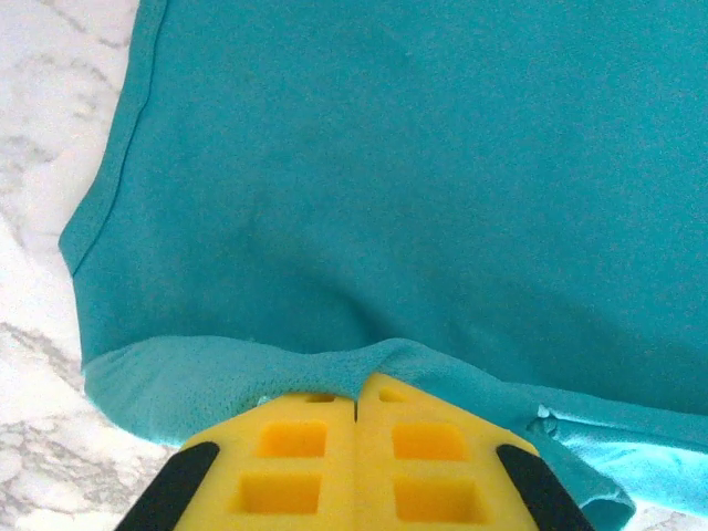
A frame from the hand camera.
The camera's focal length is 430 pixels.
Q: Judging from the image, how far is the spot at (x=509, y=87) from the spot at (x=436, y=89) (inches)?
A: 1.3
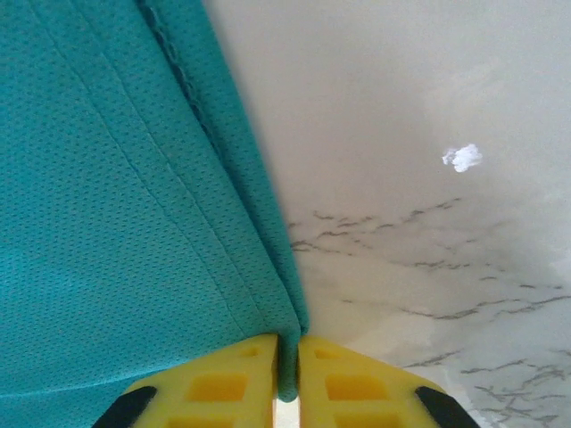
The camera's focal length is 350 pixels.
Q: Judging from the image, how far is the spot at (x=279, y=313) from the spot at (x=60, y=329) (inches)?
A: 2.3
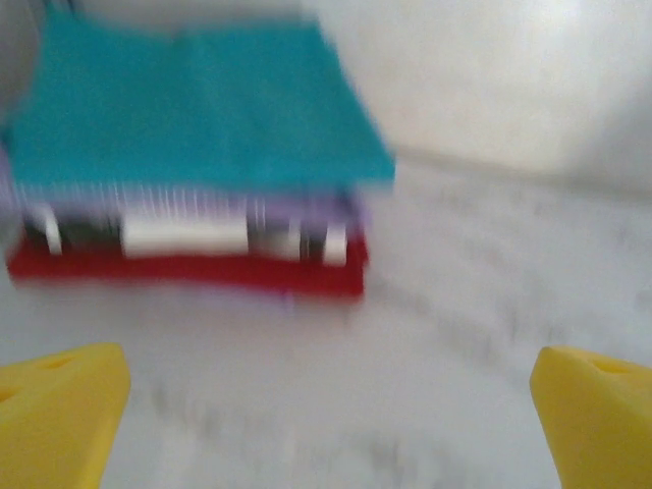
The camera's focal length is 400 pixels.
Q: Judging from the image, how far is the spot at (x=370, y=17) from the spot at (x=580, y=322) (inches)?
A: 13.4
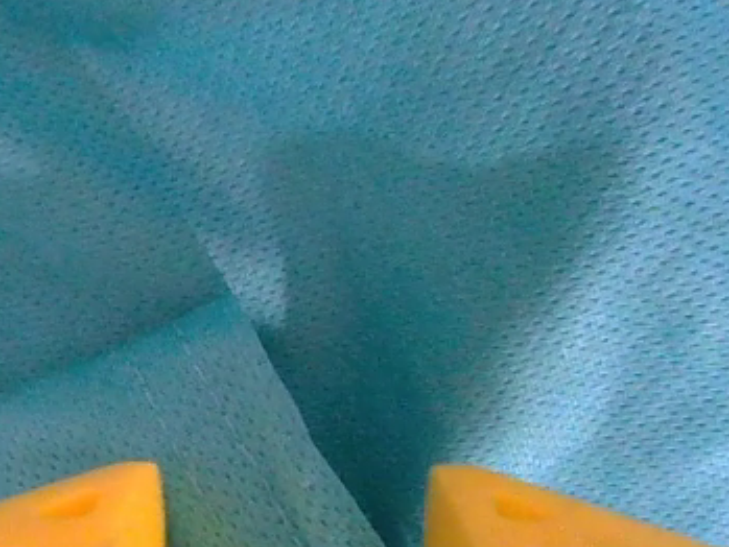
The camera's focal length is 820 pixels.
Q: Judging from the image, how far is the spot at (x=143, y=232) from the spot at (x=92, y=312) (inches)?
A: 0.5
